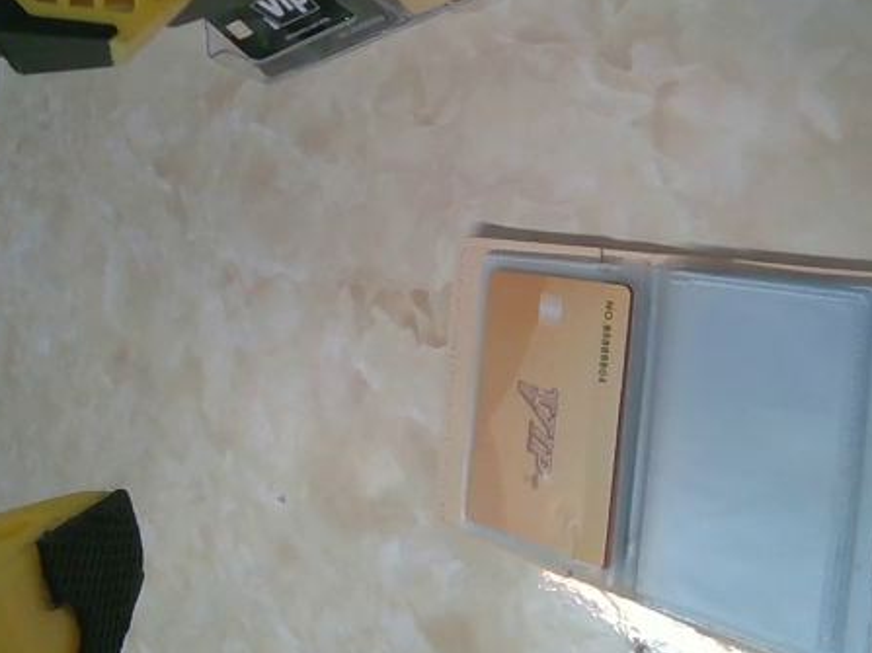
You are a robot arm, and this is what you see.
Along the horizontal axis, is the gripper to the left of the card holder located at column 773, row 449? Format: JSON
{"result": true}
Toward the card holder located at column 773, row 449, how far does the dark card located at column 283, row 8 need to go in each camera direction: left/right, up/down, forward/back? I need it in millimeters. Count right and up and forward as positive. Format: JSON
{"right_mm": 164, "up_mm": -152, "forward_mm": -115}
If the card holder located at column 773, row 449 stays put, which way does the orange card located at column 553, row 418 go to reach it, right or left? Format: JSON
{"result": "right"}
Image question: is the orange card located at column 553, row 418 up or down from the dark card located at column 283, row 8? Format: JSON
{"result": "down"}
